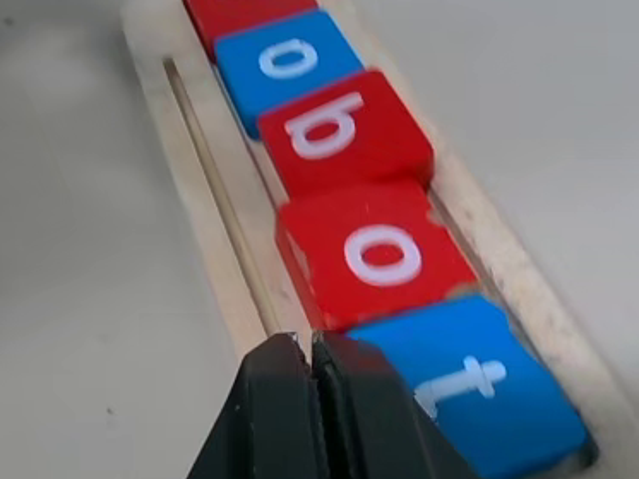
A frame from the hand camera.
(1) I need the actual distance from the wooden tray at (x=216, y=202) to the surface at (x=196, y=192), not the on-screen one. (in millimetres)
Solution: ~6 mm
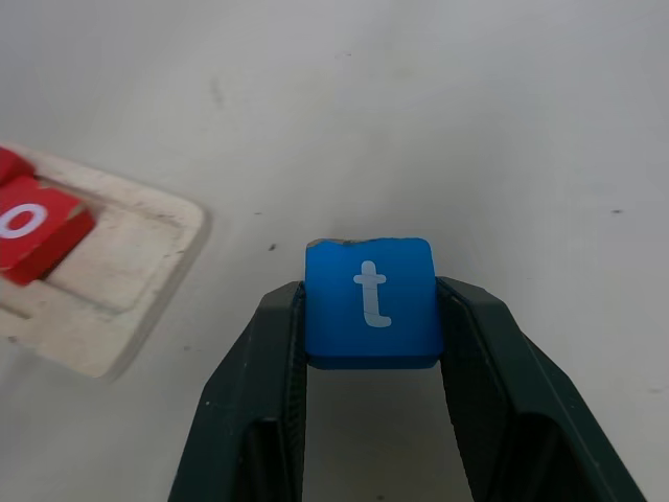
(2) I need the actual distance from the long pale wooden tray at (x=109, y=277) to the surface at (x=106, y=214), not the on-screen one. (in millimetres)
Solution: ~26 mm
